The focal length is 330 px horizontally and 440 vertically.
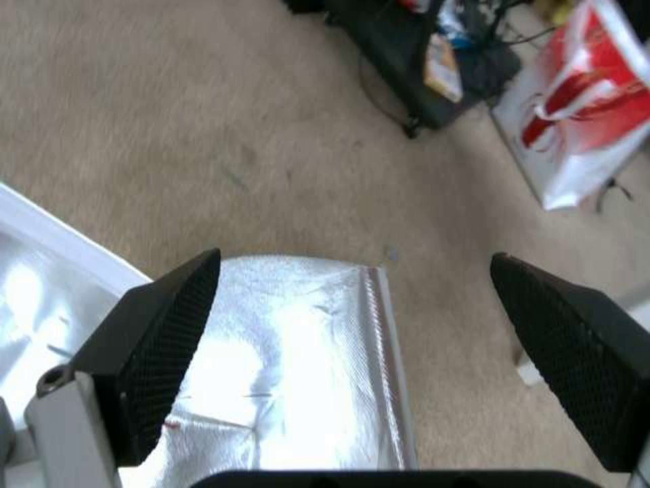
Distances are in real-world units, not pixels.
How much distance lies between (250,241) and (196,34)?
374 millimetres

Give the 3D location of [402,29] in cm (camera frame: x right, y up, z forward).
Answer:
(19.9, 42.6, 86.1)

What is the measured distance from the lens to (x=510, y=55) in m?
1.11

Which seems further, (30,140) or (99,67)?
(99,67)

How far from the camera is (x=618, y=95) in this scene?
0.75 meters

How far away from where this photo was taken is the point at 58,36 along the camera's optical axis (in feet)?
1.69

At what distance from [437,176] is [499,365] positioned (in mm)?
340

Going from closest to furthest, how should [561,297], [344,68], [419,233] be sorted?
[561,297], [419,233], [344,68]

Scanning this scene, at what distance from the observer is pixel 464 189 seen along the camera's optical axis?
0.80 meters

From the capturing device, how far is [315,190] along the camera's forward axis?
1.972 feet

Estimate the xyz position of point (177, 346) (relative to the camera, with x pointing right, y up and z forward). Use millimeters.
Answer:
(-39, -20, 86)

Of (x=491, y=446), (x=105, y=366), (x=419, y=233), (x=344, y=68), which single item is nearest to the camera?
(x=105, y=366)

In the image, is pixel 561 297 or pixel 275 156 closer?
pixel 561 297

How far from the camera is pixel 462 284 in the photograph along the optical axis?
2.143 ft

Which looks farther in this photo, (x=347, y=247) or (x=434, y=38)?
(x=434, y=38)

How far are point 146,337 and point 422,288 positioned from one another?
1.897 feet

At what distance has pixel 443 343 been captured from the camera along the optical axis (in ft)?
1.88

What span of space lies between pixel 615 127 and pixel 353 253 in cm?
68.8

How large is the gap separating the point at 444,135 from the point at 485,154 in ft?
0.46

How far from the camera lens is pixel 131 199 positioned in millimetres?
452

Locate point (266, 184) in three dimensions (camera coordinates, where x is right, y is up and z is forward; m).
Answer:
(-0.104, 0.078, 0.562)

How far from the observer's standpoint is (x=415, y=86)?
30.06 inches

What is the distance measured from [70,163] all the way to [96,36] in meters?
0.22
